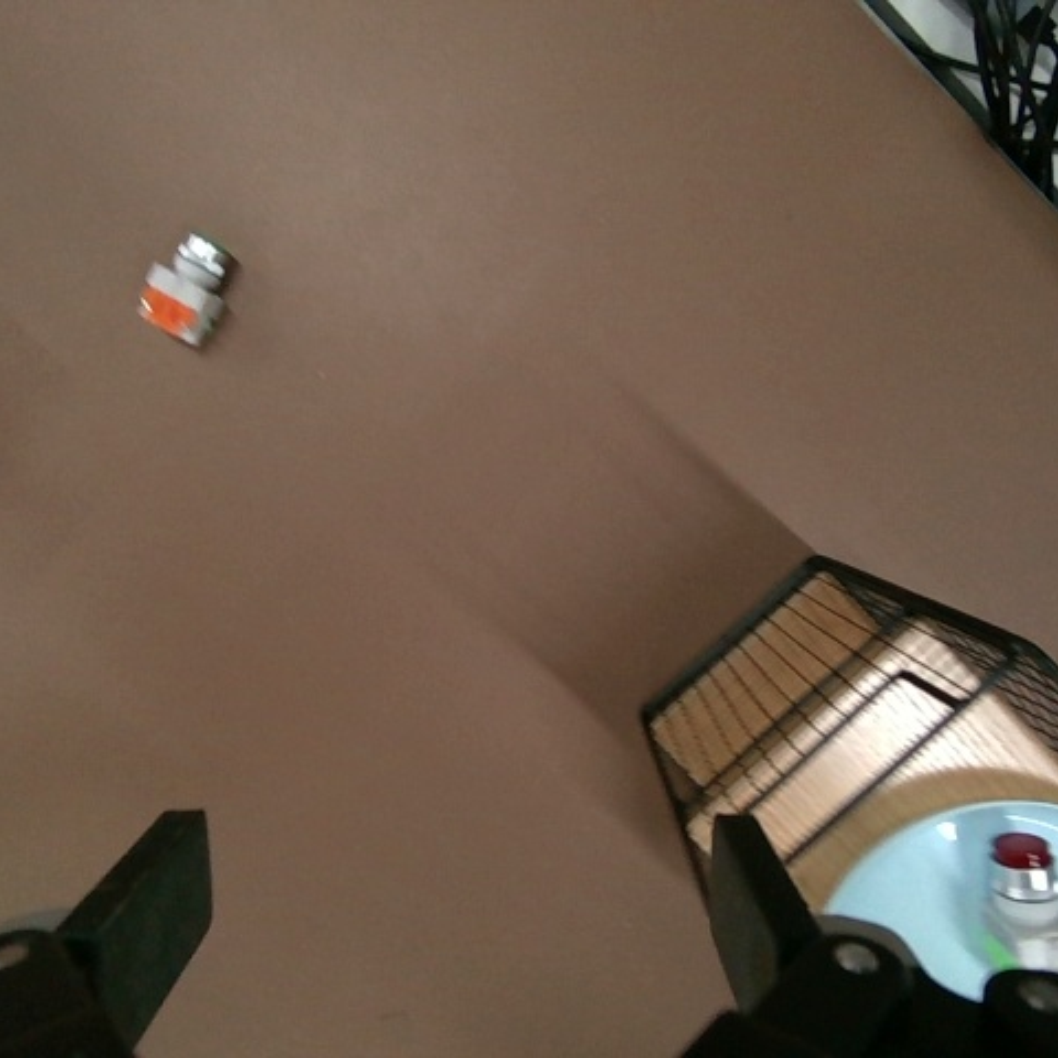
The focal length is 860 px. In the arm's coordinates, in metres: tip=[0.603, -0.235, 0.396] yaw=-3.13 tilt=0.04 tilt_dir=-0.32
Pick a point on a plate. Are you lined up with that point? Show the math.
Plate: pixel (920, 882)
Going straight down, the gripper lands at: (520, 586)
Error right in the picture ≈ 0.194 m
Error up in the picture ≈ -0.125 m
Picture right, in the arm's axes = (cos(yaw), sin(yaw)) = (cos(-3.13), sin(-3.13)) = (-1.000, -0.012)
Picture up, in the arm's axes = (-sin(yaw), cos(yaw)) = (0.012, -1.000)
Move = error right × picture right + error up × picture up = 0.194 × (-1.000, -0.012) + (-0.125) × (0.012, -1.000) = (-0.196, 0.123) m
Goal = tip + move = (0.603, -0.235) + (-0.196, 0.123) = (0.407, -0.112) m
Distance to move = √((-0.196)² + 0.123²) = 0.231 m
Lined up (within 0.02 m)? 0.231 ≥ 0.02, so no
